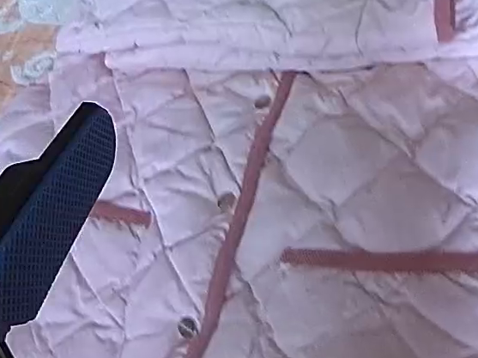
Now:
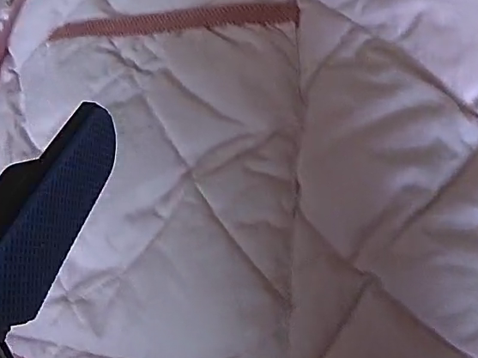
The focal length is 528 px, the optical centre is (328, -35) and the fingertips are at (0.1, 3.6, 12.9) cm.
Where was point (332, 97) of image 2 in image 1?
out of view
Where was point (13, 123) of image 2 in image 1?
[256, 331]
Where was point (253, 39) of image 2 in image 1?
out of view
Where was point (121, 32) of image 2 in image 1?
[362, 267]
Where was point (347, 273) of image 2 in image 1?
out of view
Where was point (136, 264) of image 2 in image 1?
out of view
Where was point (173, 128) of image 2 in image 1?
[420, 350]
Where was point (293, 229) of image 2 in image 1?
out of view
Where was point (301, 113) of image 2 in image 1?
out of view
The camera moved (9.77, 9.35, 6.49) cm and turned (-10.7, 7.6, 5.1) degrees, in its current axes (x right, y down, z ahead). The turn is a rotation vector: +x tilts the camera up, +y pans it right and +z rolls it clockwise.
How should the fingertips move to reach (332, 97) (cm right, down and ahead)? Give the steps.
In image 1: out of view, so can't triangulate
Depth ≈ 19.7 cm
Right of the camera ≈ 0.2 cm
Down from the camera ≈ 5.1 cm
From the fingertips = (right, down, depth) - fingertips = (0.2, 5.1, 19.7) - (0.1, 3.6, 12.9) = (0.1, 1.5, 6.8) cm
If I closed now, would that point be between the fingertips? no
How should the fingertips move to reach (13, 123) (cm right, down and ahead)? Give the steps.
In image 1: (256, 331)
Lens distortion: too large to triangulate
Depth ≈ 22.2 cm
Right of the camera ≈ -15.8 cm
Down from the camera ≈ 7.9 cm
From the fingertips = (right, down, depth) - fingertips = (-15.8, 7.9, 22.2) - (0.1, 3.6, 12.9) = (-15.9, 4.3, 9.3) cm
If I closed now, would that point be between the fingertips? no
